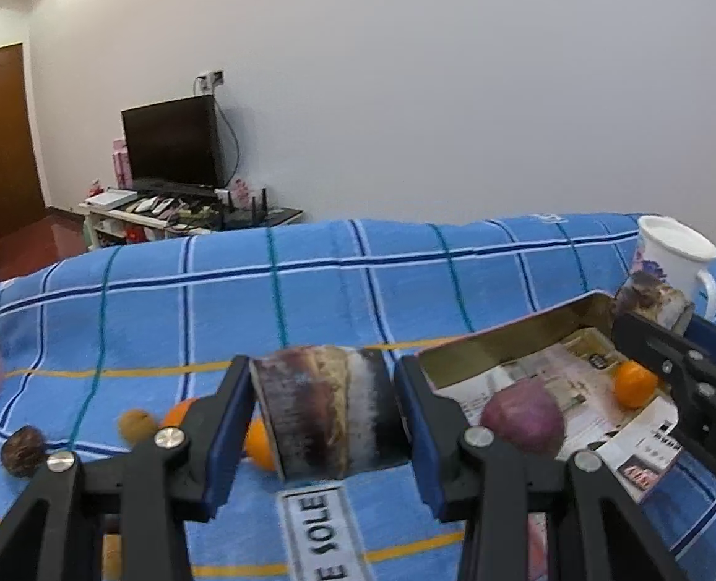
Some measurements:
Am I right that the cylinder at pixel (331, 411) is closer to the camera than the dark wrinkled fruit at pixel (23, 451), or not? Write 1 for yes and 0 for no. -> 1
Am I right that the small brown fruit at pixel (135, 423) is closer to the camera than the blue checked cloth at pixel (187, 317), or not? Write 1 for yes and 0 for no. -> 1
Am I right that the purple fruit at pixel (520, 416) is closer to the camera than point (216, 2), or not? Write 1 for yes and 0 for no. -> 1
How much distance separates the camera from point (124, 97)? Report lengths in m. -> 1.839
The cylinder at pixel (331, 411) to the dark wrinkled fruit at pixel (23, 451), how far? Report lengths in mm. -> 216
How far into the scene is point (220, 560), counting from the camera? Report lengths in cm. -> 14.2
